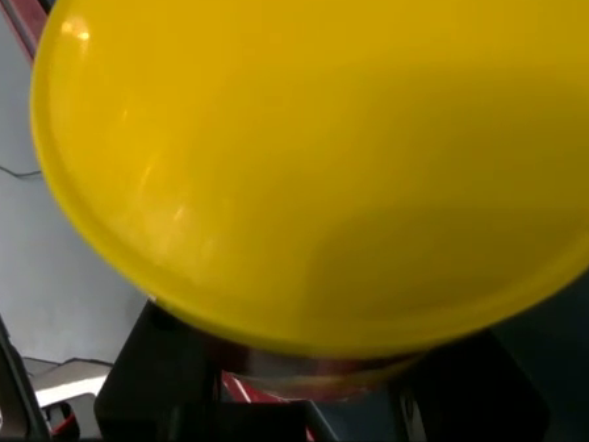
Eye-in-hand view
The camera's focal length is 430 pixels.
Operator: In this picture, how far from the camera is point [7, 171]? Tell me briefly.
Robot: About 1.311 m.
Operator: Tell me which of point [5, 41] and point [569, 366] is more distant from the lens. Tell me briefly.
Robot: Point [5, 41], I'd say.
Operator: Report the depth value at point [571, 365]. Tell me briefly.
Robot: Around 0.284 m.
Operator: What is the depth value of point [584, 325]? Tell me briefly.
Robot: The depth is 0.296 m.
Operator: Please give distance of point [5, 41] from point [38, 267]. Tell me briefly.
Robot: That's roughly 0.940 m.
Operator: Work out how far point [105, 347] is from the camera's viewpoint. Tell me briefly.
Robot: I'd say 1.105 m.
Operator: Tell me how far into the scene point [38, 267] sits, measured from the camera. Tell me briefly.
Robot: It's roughly 1.195 m from the lens.
